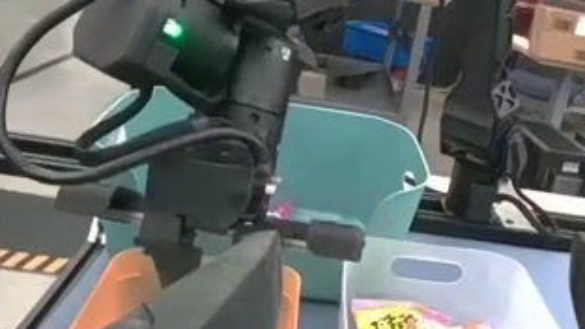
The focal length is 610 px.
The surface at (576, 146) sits 2.263 m from the camera.
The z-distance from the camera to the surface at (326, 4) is 0.359 m.
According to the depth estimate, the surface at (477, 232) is 0.652 m from the camera.
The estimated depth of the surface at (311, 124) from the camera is 0.613 m.
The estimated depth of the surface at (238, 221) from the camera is 0.340 m.
